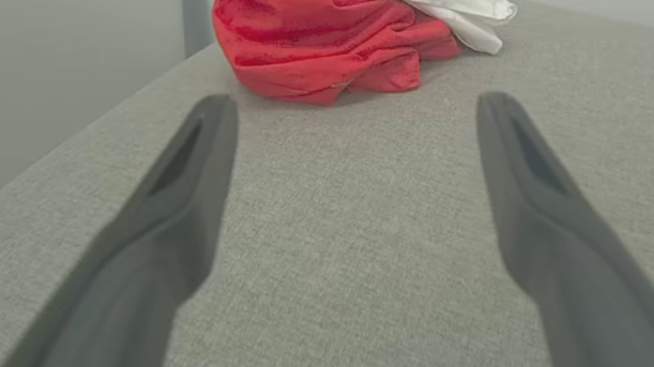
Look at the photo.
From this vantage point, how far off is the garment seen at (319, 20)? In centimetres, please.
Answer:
about 35.4 cm
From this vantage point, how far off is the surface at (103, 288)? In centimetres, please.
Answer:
about 7.3 cm
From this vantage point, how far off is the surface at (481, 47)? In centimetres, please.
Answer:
about 42.1 cm
